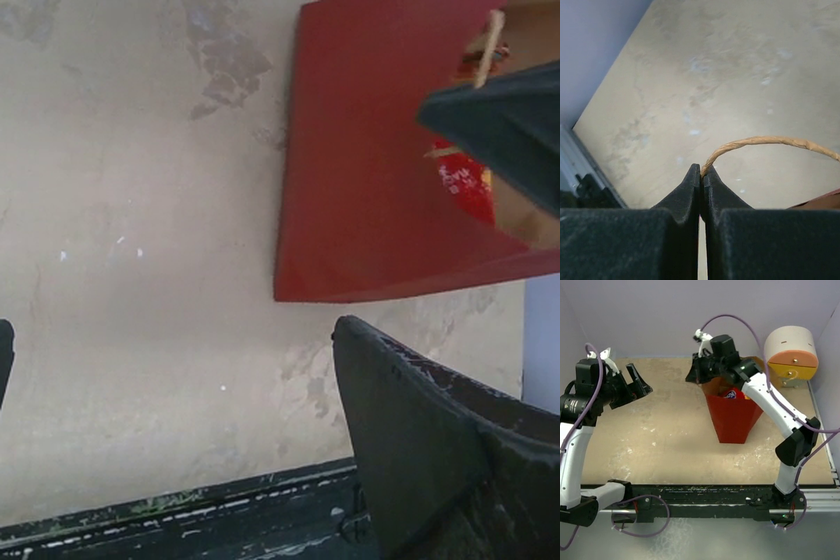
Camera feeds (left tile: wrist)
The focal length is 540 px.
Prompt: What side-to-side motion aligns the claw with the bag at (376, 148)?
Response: right 6.4 inches

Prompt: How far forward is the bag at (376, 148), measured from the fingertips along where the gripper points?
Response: about 11.6 inches

